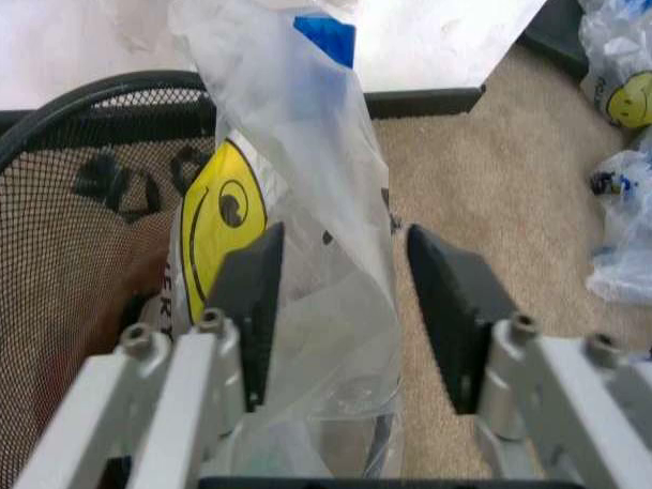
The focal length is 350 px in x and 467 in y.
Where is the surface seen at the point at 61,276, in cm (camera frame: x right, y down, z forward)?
(-30.5, 2.8, 39.2)

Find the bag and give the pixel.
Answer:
(298, 257)

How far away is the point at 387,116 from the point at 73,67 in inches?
18.59

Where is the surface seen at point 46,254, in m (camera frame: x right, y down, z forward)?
(-0.324, 0.008, 0.394)

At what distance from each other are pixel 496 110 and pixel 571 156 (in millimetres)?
205

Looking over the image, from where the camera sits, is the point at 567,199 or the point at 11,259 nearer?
the point at 11,259

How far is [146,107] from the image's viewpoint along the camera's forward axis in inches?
17.26

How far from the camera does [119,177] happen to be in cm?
44.7

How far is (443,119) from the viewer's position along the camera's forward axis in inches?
27.90

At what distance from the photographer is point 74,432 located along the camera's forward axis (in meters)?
0.064

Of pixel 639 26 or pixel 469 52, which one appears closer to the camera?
pixel 469 52

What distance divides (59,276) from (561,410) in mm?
478

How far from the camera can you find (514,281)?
24.83 inches

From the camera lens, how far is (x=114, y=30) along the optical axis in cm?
35.2

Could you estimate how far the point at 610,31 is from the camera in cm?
80.4

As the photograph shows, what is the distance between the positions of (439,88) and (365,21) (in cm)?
24.2

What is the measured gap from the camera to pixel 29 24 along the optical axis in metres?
0.319

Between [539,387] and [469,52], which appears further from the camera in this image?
[469,52]
